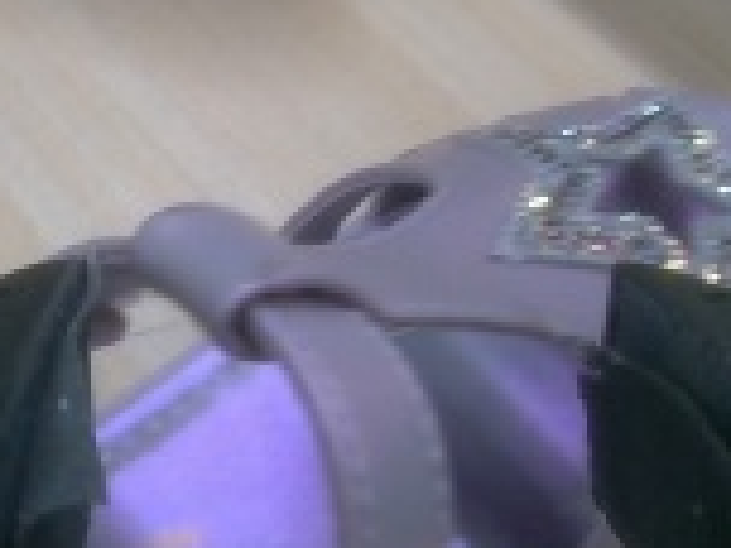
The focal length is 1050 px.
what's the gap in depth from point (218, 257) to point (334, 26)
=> 11.2 cm.
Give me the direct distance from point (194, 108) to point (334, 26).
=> 3.6 cm.
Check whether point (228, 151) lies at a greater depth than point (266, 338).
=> Yes.
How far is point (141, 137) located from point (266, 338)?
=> 11.1 cm.
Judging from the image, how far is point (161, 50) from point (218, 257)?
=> 11.7 cm.
